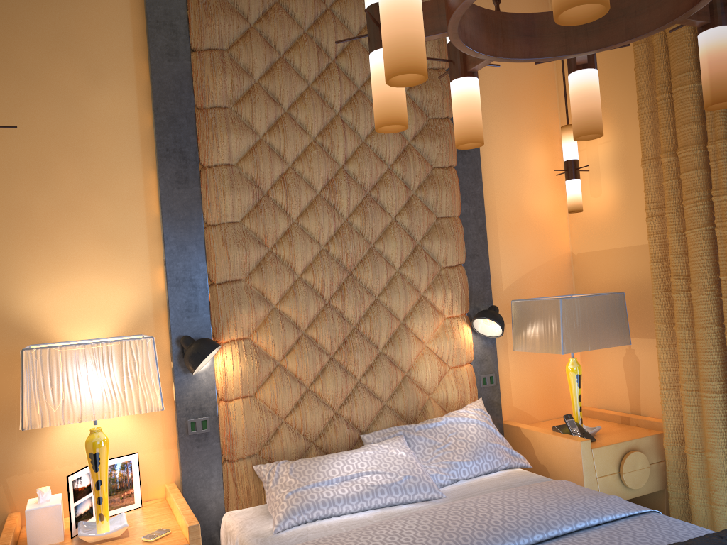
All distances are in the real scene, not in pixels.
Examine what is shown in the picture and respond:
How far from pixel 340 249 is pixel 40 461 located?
5.73 feet

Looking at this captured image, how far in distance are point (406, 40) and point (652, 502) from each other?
3.25 meters

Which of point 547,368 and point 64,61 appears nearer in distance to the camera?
point 64,61

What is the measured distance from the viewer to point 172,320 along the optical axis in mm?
3044

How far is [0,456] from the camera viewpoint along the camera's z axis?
2.76 metres

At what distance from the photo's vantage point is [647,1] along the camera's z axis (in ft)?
5.35

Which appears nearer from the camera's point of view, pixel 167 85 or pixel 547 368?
pixel 167 85

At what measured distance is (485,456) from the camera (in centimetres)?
328

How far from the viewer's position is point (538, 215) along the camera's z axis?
408cm

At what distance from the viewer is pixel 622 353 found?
3838mm

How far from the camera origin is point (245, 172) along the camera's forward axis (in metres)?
3.21

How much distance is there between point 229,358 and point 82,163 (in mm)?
1153

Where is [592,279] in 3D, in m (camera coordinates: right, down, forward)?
(1.46, -0.04, 4.02)

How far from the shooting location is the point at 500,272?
155 inches

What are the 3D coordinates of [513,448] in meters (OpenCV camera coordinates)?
(0.89, 0.97, 3.74)

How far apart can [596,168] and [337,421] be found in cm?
224

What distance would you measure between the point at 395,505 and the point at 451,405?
877 mm

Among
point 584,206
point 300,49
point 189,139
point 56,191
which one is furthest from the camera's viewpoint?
point 584,206

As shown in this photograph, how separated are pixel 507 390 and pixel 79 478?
2.45 meters

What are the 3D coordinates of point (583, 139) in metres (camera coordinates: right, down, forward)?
(0.69, -0.46, 1.96)

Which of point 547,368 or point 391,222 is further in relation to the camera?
point 547,368

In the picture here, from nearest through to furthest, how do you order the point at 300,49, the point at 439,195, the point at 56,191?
the point at 56,191 → the point at 300,49 → the point at 439,195

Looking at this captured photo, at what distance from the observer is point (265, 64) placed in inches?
129
